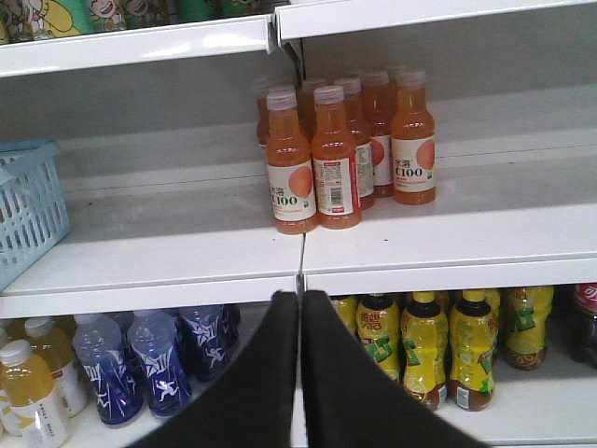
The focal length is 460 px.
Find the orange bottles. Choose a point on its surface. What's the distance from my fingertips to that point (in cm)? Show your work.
Where the fingertips would meet: pixel (297, 326), depth ≈ 12.0 cm
Orange bottles: pixel (323, 154), depth ≈ 63.1 cm
Ahead = object depth - fingertip depth = 63.1 - 12.0 = 51.1 cm
Right of the fingertips ≈ 3.5 cm
Down from the fingertips ≈ -10.6 cm
Straight-line distance = sqrt(ahead^2 + right^2 + down^2) = sqrt(51.1^2 + 3.5^2 + (-10.6)^2) = 52.3 cm
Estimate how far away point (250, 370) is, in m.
0.080
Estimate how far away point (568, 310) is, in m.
0.807
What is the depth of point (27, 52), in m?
0.471
